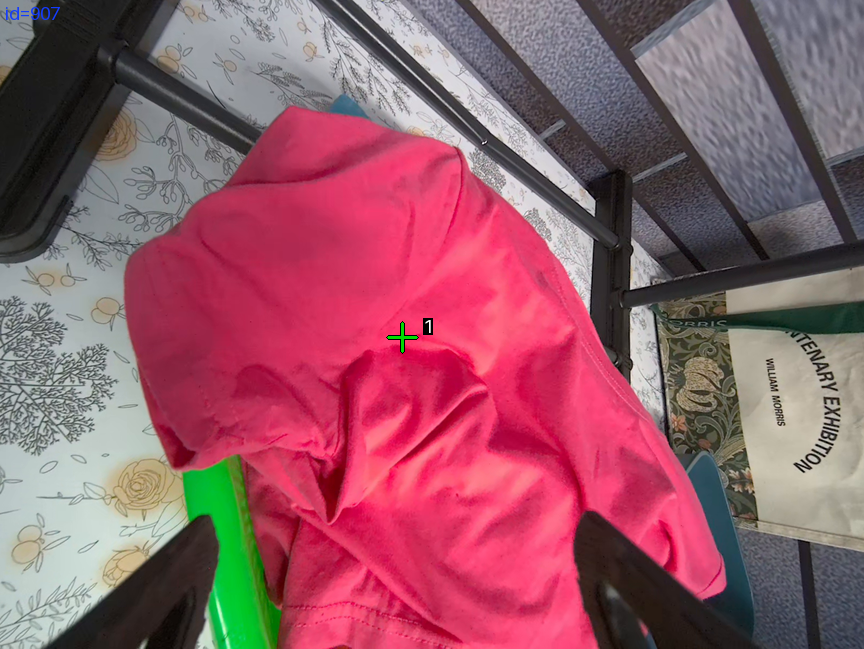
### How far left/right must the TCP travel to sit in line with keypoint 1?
0.006 metres right.

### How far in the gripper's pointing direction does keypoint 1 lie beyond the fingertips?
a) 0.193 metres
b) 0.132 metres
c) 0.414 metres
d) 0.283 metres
b

